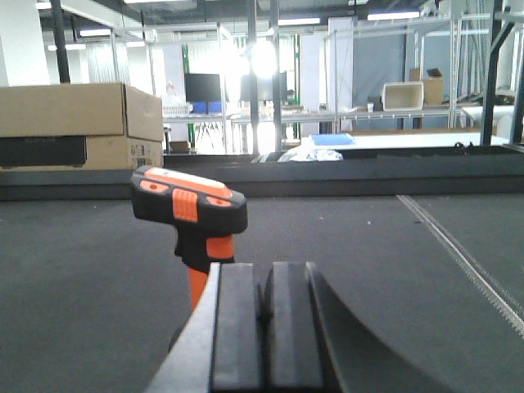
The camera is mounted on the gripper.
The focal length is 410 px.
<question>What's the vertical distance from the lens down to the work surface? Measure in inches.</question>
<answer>The camera is at 10.0 inches.</answer>
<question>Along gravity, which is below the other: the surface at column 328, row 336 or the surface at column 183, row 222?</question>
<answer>It's the surface at column 183, row 222.</answer>
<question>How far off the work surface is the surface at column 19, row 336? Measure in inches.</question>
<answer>It's 0.0 inches up.</answer>
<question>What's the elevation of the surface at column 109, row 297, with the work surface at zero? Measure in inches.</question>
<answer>It's 0.0 inches up.</answer>
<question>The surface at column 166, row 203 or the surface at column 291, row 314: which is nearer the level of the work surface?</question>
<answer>The surface at column 166, row 203 is lower.</answer>
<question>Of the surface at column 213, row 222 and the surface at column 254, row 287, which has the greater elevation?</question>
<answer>It's the surface at column 254, row 287.</answer>
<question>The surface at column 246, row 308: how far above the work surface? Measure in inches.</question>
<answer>It's 8.1 inches up.</answer>
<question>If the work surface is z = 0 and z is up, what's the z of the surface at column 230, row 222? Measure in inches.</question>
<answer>It's 5.8 inches up.</answer>
